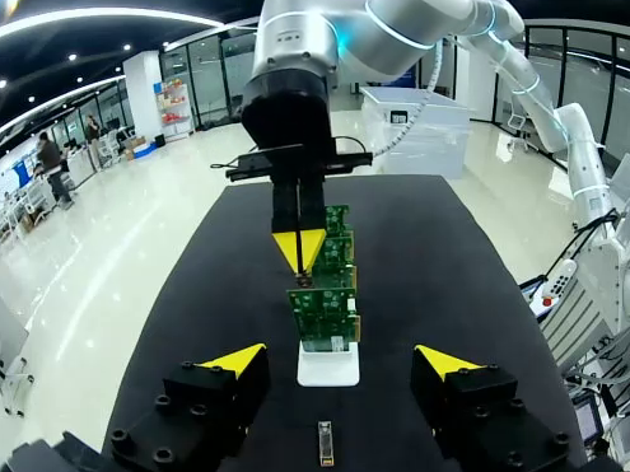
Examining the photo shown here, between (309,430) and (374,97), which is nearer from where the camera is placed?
(309,430)

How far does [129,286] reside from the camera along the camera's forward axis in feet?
5.50

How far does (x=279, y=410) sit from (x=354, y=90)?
562.6 cm

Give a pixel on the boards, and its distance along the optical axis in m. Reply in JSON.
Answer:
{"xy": [326, 304], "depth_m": 0.255}

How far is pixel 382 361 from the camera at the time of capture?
32.3cm

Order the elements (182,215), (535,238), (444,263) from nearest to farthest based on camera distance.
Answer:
(444,263)
(535,238)
(182,215)

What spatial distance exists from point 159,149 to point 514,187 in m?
6.49

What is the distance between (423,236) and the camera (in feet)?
1.75

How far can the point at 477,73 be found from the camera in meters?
3.91

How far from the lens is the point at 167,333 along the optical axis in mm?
388

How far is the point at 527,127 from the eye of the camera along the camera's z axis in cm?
345.9

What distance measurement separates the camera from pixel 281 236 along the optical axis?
23.7cm

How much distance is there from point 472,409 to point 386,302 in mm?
365

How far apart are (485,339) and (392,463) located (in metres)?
0.23

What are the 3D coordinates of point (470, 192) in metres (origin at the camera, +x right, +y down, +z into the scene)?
(1.485, -0.441, 2.258)

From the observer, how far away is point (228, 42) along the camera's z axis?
443.3 cm

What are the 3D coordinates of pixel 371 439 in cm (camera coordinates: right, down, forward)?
(5.7, 23.4, 23.8)

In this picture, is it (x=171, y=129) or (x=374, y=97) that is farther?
(x=171, y=129)
